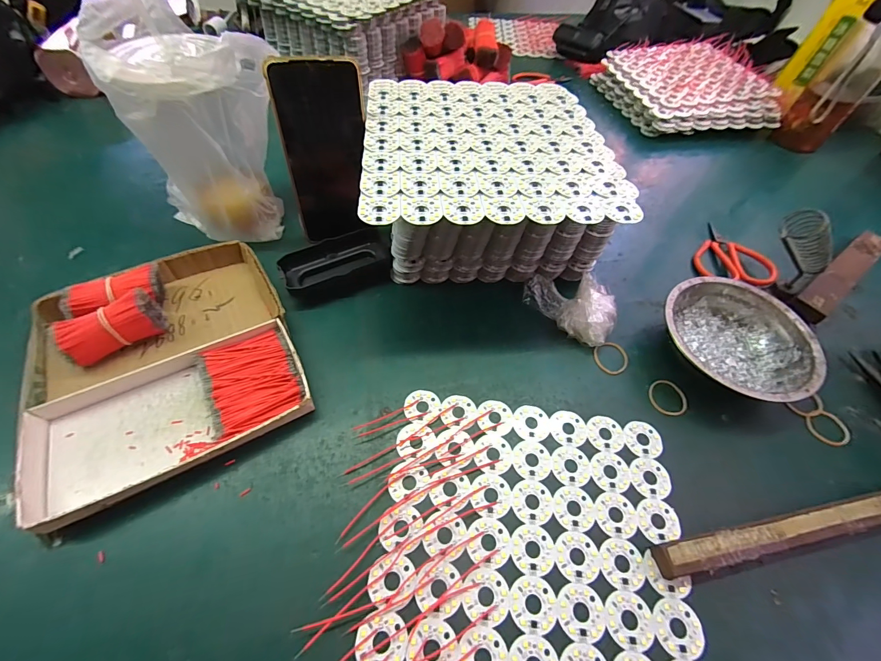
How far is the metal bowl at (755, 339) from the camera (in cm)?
34.4
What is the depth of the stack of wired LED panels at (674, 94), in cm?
65.0
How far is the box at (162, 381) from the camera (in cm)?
31.1
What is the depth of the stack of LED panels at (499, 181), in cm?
39.1
